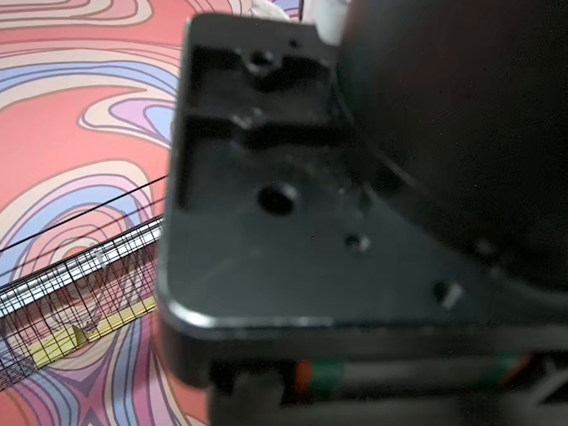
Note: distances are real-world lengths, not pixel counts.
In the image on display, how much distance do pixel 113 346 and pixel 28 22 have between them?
46.2 cm

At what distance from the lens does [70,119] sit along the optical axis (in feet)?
2.139

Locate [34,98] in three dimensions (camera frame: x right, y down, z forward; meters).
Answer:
(-0.361, -0.155, 0.642)

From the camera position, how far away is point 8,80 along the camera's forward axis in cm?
63.6

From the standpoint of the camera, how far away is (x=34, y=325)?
61.1 centimetres

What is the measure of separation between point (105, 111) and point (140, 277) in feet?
0.791

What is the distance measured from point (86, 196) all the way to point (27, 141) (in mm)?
107

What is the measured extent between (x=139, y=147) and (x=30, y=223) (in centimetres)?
18.1

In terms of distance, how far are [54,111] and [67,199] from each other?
0.123m

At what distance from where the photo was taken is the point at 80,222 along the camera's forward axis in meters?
0.643

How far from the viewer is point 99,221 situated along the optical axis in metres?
0.651

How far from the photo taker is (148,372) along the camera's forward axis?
0.660 m

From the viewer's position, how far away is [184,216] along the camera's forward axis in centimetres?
5.3

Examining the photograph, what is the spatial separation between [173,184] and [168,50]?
704 millimetres

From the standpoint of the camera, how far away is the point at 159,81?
2.268 ft

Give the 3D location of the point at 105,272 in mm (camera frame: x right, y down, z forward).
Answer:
(-261, 82, 646)

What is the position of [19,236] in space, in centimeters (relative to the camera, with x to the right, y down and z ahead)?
(-37.0, 3.2, 61.8)

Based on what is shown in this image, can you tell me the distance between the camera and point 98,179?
65.5cm
